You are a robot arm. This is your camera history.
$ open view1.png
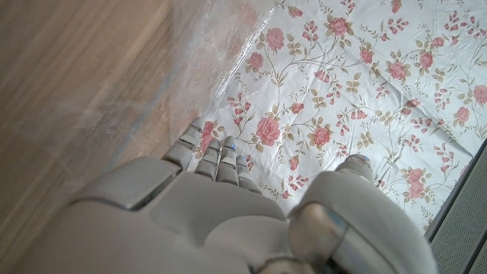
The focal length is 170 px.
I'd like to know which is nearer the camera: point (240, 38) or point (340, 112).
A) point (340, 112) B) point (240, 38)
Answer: B
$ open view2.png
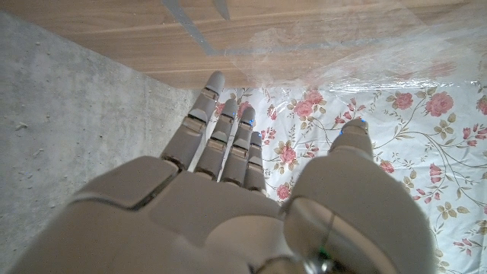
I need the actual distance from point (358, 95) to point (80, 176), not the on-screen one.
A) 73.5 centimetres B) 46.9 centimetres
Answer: A
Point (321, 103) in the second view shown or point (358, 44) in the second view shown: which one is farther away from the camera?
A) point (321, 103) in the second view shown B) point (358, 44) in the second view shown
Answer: A
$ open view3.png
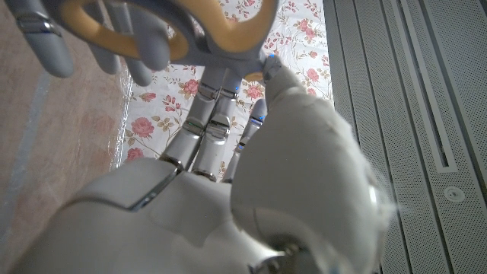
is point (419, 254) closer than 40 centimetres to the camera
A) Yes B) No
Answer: B
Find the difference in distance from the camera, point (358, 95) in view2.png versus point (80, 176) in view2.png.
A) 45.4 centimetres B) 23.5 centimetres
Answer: B
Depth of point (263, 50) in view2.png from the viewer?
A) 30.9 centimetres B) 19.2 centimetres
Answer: A
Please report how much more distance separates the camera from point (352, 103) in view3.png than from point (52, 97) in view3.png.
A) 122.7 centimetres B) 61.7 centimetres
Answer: A
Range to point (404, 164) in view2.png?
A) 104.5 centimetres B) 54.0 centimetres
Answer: B
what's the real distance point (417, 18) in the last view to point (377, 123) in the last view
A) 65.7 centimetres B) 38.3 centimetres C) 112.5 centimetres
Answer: A
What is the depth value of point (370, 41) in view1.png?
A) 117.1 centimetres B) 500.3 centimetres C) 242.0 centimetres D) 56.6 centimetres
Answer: D
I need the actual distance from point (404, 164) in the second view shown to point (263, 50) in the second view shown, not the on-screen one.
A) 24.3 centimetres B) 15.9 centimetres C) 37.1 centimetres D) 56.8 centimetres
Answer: D
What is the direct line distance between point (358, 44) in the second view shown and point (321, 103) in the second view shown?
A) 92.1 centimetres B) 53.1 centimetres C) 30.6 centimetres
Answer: C
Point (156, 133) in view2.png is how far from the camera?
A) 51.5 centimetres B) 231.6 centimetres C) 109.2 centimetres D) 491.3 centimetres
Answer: A
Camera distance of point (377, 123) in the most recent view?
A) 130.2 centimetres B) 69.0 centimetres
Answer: A
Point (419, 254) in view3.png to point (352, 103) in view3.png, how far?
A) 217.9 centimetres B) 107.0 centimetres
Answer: B
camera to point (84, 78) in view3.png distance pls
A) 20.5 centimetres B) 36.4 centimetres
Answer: B
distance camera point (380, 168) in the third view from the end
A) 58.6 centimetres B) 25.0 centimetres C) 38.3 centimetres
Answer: A
